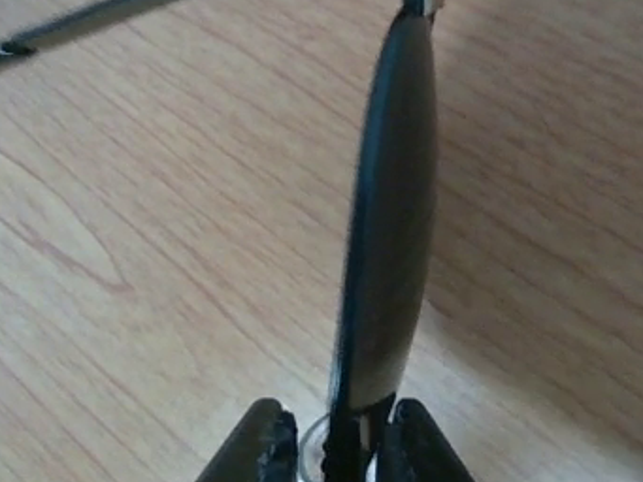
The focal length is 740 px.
the spot at pixel (361, 76) further from lens than the spot at pixel (131, 55)
Return a boolean.
False
How far does the spot at pixel (42, 140) lie from the point of view of this shot? Reply in plain English.
Estimated at 15.3 centimeters.
how far away is the spot at pixel (608, 426) from the camera in this shot
Reply in plain English.
10.7 centimeters, roughly.
How far does the camera sit from the spot at pixel (498, 115)? Reply in plain English.
Depth: 11.0 centimeters.
From this vantage point, how far off is the spot at pixel (232, 386)? Reply in plain English.
The camera is 13.6 centimeters from the spot at pixel (232, 386).
Estimate how far from the lens the spot at pixel (545, 343) is. Reply in plain English.
The camera is 11.0 centimeters from the spot at pixel (545, 343).
